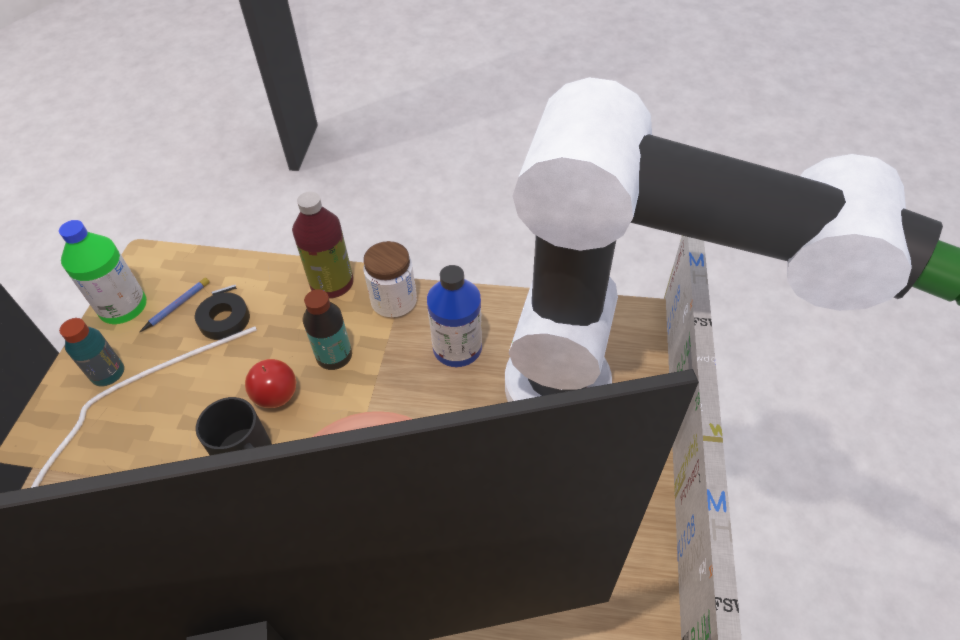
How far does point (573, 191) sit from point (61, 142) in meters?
2.695

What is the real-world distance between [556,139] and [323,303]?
0.407 metres

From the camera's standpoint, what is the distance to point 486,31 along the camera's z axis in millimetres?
3072

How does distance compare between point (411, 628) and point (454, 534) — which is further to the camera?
point (411, 628)

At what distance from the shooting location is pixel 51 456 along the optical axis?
890mm

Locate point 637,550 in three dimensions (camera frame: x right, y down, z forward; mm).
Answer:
(179, 262, 810)

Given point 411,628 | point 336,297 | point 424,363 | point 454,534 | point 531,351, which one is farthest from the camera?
point 336,297

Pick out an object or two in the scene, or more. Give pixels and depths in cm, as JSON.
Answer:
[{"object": "jar", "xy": [390, 279], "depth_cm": 95.6}]

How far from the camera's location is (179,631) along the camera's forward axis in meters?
0.490

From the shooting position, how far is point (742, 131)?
2.625m

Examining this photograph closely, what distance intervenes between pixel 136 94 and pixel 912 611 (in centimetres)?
306.2

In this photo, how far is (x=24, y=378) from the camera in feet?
4.295

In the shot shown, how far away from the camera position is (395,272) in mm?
949

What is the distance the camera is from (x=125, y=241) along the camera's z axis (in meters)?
2.342

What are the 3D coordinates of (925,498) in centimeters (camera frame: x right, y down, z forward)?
(109.1, 43.7, 174.9)

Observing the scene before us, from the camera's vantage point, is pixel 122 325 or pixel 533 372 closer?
pixel 533 372

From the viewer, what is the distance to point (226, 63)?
9.718 feet

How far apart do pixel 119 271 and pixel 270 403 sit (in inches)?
11.56
